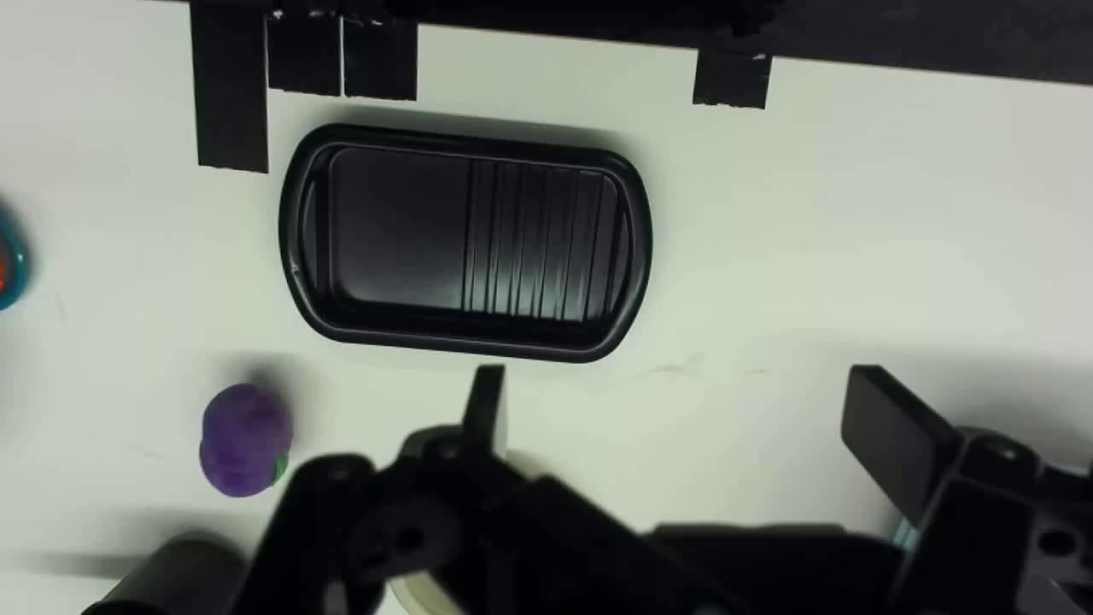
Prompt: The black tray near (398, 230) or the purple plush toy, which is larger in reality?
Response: the black tray

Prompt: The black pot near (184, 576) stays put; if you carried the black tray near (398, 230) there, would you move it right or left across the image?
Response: left

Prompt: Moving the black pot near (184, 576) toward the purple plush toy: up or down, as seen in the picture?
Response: up

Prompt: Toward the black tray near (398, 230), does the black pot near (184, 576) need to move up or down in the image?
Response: up

